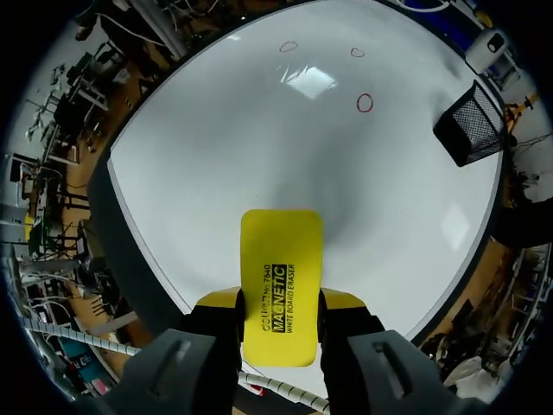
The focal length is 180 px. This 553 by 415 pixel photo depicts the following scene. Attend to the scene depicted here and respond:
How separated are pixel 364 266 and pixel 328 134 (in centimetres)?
14.9

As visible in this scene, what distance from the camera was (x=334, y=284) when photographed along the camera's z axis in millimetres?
174

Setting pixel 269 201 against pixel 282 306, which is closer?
pixel 282 306

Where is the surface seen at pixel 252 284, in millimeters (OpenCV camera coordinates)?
(-15, 39, 91)

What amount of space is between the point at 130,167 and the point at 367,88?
1.260 feet

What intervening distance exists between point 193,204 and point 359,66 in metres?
0.307

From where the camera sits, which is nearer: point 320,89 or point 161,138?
point 320,89

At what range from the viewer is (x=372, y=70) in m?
0.188

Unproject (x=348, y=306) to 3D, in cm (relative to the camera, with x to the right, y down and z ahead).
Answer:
(3.3, 4.6, 7.6)

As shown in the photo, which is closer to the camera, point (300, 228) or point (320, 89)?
point (300, 228)

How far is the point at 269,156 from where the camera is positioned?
0.193 metres

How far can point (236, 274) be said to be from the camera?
0.612 ft

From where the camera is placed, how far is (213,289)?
188mm

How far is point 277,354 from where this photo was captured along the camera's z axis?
84 millimetres

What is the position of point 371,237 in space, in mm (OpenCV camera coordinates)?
(95, 27, 174)

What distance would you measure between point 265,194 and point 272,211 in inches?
3.65

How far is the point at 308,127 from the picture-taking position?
191 mm

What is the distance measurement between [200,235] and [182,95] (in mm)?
227

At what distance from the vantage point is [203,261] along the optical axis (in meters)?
0.192

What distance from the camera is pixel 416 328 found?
15.3 centimetres

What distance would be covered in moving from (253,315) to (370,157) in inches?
7.40

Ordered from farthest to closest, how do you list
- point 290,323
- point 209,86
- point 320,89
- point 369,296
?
point 209,86 → point 320,89 → point 369,296 → point 290,323

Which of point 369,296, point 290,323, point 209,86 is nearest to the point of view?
point 290,323
